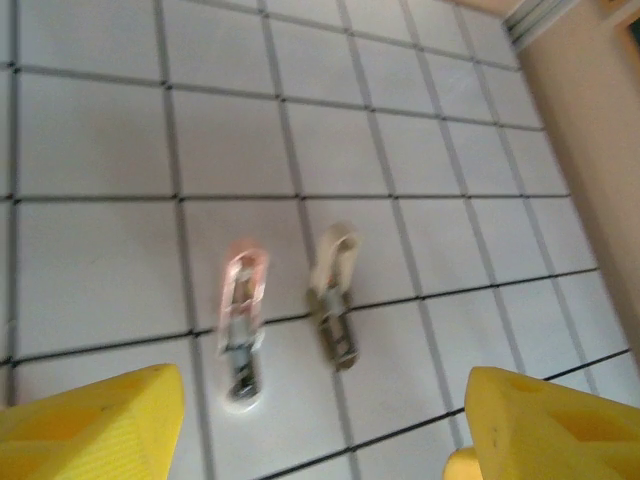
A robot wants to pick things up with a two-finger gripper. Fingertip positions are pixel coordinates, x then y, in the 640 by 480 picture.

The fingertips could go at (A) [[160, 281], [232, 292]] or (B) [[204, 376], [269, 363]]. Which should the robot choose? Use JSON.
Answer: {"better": "B", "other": "finger_hits_object"}

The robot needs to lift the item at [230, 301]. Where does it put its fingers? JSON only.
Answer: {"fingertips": [[194, 352], [278, 331]]}

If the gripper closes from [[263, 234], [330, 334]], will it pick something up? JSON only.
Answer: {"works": false, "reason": "misses"}

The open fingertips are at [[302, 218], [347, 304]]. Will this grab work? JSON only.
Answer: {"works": true}

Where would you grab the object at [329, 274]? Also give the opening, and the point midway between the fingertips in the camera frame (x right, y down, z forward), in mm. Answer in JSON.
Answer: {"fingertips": [[305, 216], [359, 315]], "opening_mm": 81, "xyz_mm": [10, 17, 286]}

